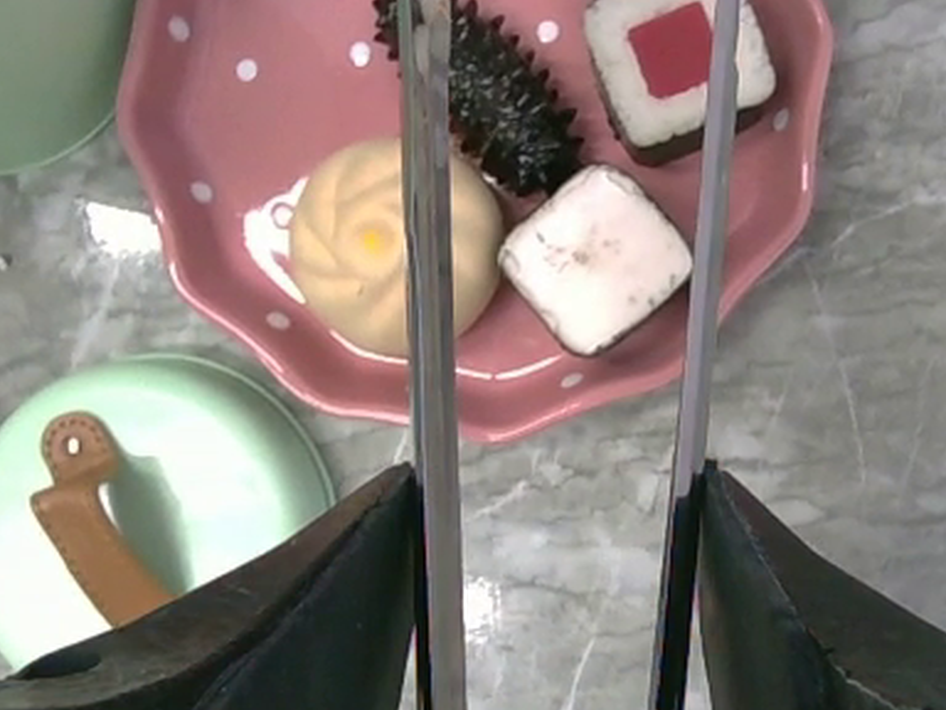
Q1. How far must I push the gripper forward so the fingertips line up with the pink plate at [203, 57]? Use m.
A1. 0.168m.

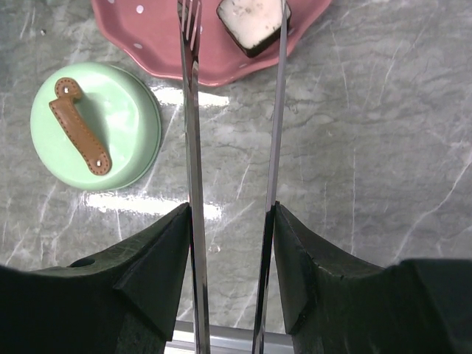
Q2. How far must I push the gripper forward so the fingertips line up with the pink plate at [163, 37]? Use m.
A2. 0.151m.

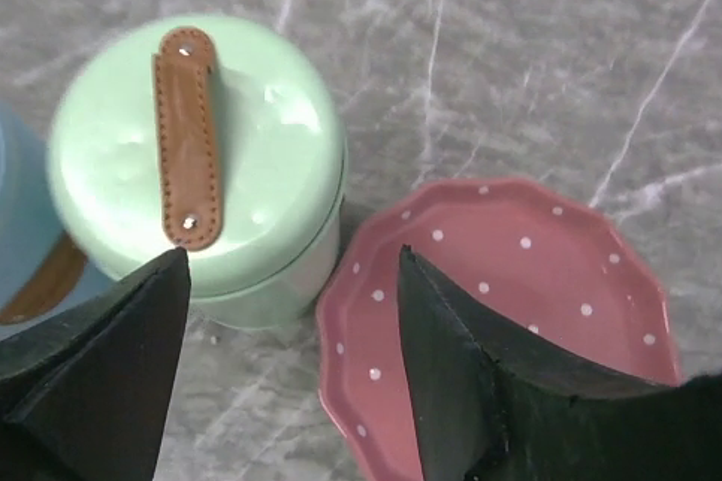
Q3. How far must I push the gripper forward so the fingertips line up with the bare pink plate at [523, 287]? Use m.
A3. 0.096m.

